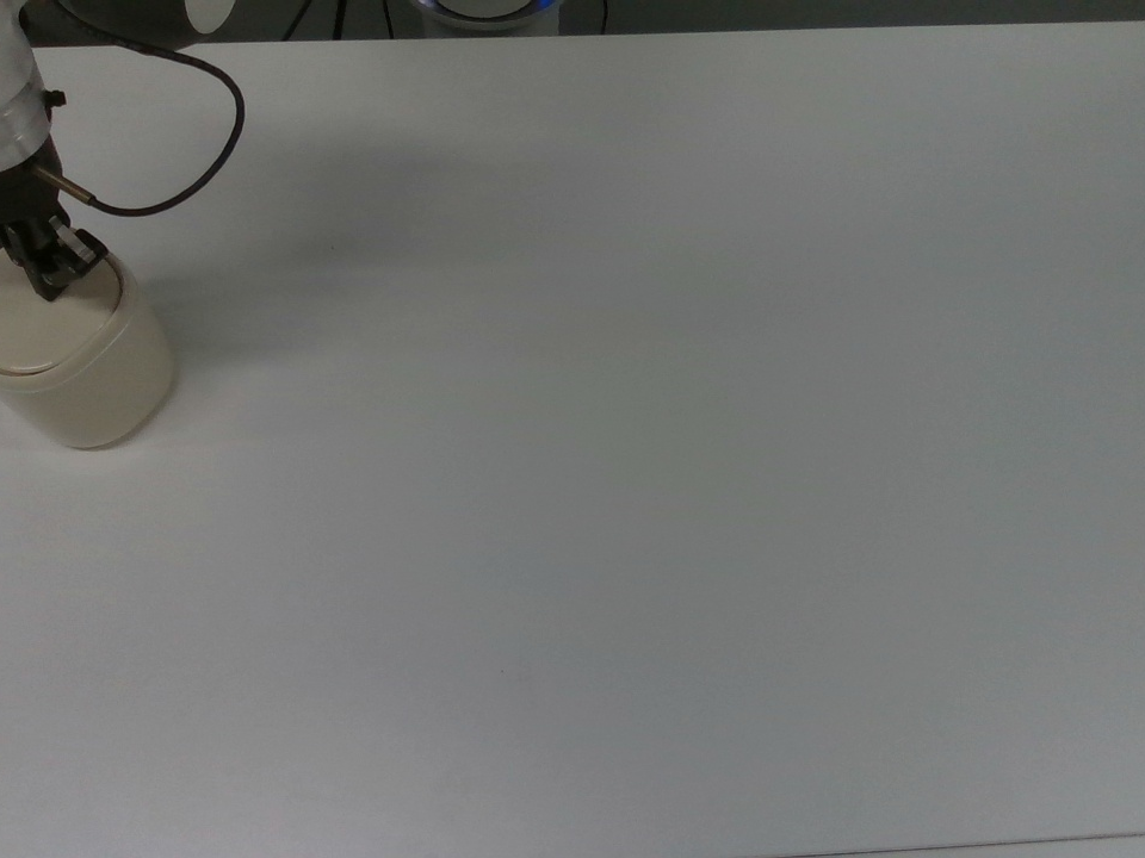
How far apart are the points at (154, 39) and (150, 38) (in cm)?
0.3
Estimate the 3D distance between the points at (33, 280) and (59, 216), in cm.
10.1
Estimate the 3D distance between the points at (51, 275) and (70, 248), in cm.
5.1
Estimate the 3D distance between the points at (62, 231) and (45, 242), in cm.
1.3
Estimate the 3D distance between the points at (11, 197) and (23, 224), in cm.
4.9
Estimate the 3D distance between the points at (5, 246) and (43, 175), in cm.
9.8
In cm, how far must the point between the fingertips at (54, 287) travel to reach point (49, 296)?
1.5
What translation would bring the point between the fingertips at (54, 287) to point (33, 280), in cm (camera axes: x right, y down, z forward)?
-0.3, -0.2, -2.4
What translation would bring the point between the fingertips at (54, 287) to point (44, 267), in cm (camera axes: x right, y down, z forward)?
1.7, -0.8, -4.8
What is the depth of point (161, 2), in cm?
56.5
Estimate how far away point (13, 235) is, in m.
0.703
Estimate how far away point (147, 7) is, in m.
0.565
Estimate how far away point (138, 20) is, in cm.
57.1
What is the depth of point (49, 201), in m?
0.682
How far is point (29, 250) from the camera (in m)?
0.725
